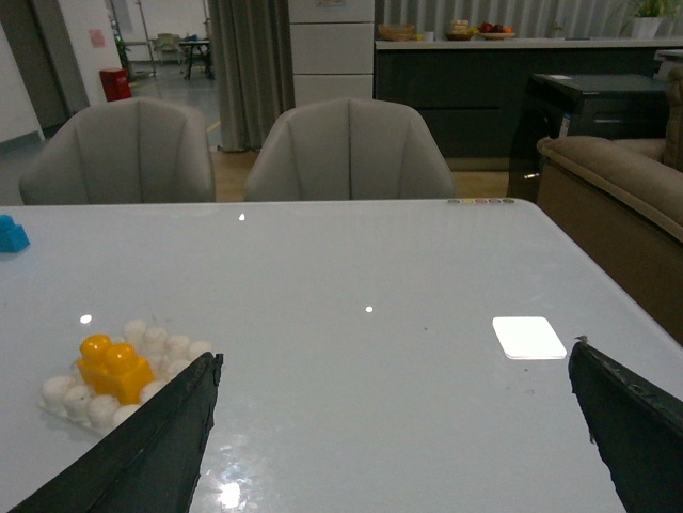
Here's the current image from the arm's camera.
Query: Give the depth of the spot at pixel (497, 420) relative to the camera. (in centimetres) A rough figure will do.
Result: 41 cm or so.
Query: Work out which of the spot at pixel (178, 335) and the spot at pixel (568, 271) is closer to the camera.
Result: Pretty sure it's the spot at pixel (178, 335).
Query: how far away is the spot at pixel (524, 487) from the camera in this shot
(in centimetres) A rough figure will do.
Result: 35 cm or so.
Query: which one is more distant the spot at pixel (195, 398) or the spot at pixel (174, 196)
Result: The spot at pixel (174, 196) is further away.
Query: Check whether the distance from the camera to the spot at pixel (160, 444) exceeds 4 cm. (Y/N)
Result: Y.
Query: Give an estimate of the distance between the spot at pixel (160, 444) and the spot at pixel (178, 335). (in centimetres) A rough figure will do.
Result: I'd say 44 cm.
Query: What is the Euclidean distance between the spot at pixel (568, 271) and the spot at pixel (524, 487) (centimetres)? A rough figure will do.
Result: It comes to 39 cm.
